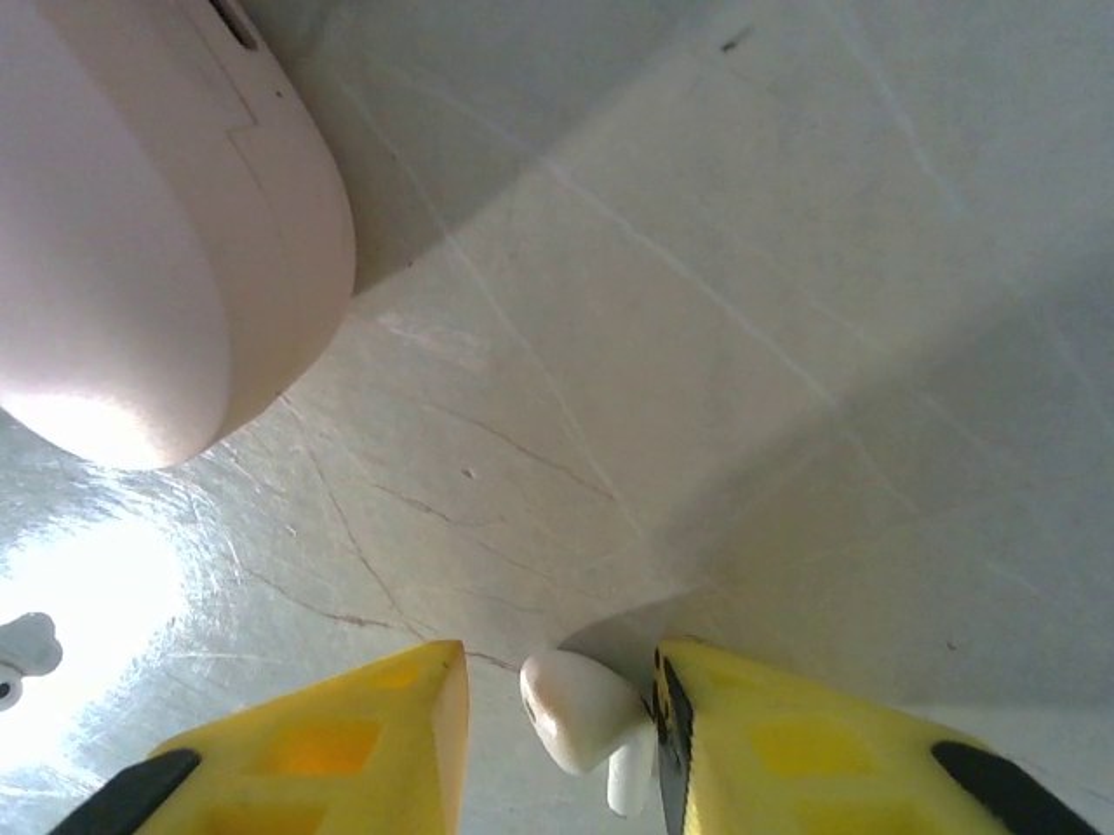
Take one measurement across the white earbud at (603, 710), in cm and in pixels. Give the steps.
Real span ≈ 1.4 cm
Endpoints: (559, 764), (628, 681)
Span in pixels = √((628 − 559)² + (764 − 681)²) = 108 px
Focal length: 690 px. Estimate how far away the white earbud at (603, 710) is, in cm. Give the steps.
Depth = focal length × real span / span in pixels = 690 × 1.4 / 108 = 8.9 cm
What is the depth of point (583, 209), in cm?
6.2
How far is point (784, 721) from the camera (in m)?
0.069
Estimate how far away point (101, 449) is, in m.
0.063
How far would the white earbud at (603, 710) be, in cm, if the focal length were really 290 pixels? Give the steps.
Depth = focal length × real span / span in pixels = 290 × 1.4 / 108 = 3.8 cm
